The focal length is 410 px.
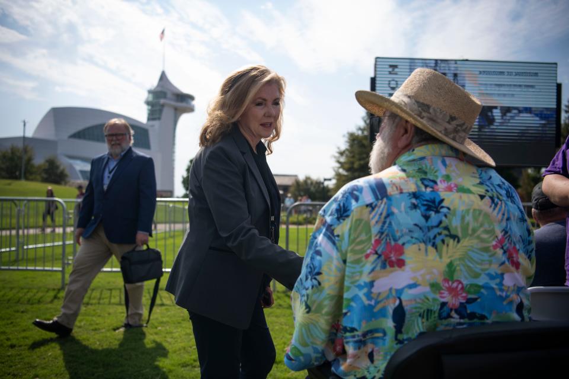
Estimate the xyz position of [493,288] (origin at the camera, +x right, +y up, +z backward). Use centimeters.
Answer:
(68, -32, -134)

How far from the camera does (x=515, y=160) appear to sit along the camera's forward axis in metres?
5.00

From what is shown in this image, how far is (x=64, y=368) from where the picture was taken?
375cm

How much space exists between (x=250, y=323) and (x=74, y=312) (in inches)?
122

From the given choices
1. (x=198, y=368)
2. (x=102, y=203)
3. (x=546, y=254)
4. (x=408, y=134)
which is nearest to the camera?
(x=408, y=134)

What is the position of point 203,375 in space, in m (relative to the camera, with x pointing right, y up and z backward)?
(-0.40, -0.92, -2.04)

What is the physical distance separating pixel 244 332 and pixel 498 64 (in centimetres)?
485

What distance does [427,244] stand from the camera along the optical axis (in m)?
1.31

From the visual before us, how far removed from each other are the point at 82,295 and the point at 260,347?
9.92 ft

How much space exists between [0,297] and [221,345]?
5.84m

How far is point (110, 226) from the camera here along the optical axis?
466 cm

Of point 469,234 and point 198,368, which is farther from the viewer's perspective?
point 198,368

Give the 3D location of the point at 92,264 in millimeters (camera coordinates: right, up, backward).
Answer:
(-2198, -859, -4727)

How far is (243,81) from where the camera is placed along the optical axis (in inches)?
87.4

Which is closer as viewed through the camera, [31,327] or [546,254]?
[546,254]

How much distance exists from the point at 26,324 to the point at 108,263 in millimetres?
4859

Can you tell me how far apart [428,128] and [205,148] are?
1.19 m

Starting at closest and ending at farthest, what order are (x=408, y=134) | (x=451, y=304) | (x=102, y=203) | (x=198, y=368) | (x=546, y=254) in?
(x=451, y=304) < (x=408, y=134) < (x=546, y=254) < (x=198, y=368) < (x=102, y=203)

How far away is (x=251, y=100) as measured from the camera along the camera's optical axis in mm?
2240

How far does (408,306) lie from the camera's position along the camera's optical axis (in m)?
1.29

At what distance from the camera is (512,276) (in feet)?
4.51

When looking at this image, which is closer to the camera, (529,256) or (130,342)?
(529,256)

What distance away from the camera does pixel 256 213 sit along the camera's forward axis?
2.14m
